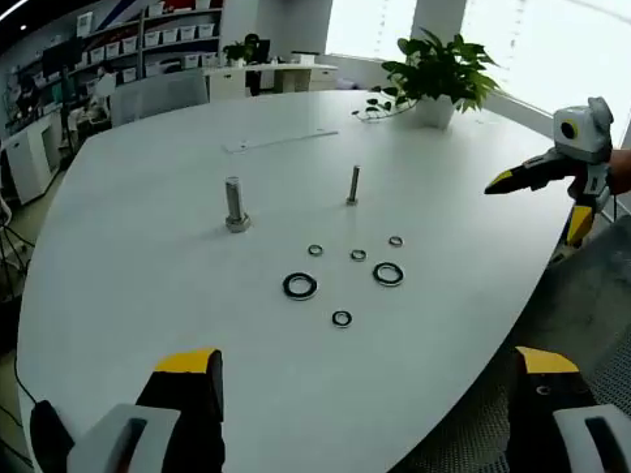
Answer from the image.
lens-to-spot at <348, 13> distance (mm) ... 2860
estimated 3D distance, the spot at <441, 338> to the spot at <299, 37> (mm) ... 4859
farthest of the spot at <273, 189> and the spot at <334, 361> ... spot at <273, 189>
